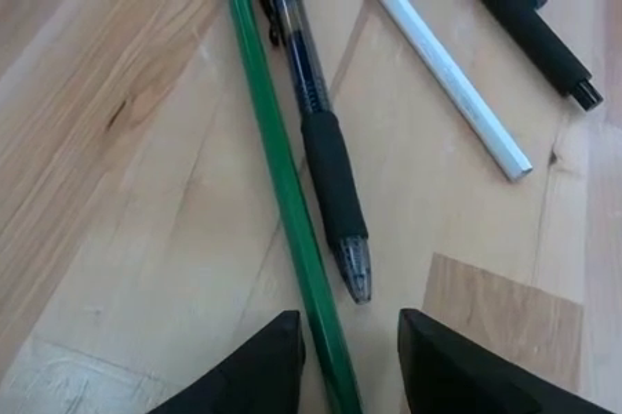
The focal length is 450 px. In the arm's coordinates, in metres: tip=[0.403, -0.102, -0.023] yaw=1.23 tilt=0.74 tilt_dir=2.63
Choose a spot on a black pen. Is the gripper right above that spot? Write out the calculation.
Black pen: pixel (352, 264)
Where the gripper would land: (344, 331)
Gap right in the image ~ -0.002 m
Gap up in the image ~ 0.011 m
Image right, in the arm's axes = (cos(yaw), sin(yaw)) = (cos(1.23), sin(1.23)) = (0.334, 0.942)
Image up, in the arm's axes = (-sin(yaw), cos(yaw)) = (-0.942, 0.334)
Move = gap right * image right + gap up * image up = -0.002 * (0.334, 0.942) + 0.011 * (-0.942, 0.334) = (-0.011, 0.002) m
Goal = tip + move = (0.403, -0.102) + (-0.011, 0.002) = (0.392, -0.100) m
Distance to move = sqrt((-0.011)**2 + 0.002**2) = 0.011 m
Lined up (within 0.02 m)? 0.011 < 0.02, so yes
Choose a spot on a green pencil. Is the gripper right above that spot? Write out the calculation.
Green pencil: pixel (322, 315)
Where the gripper would land: (344, 331)
Gap right in the image ~ -0.008 m
Gap up in the image ~ -0.001 m
Image right, in the arm's axes = (cos(yaw), sin(yaw)) = (cos(1.23), sin(1.23)) = (0.334, 0.942)
Image up, in the arm's axes = (-sin(yaw), cos(yaw)) = (-0.942, 0.334)
Move = gap right * image right + gap up * image up = -0.008 * (0.334, 0.942) + (-0.001) * (-0.942, 0.334) = (-0.002, -0.008) m
Goal = tip + move = (0.403, -0.102) + (-0.002, -0.008) = (0.401, -0.110) m
Distance to move = sqrt((-0.002)**2 + (-0.008)**2) = 0.008 m
Lined up (within 0.02 m)? 0.008 < 0.02, so yes
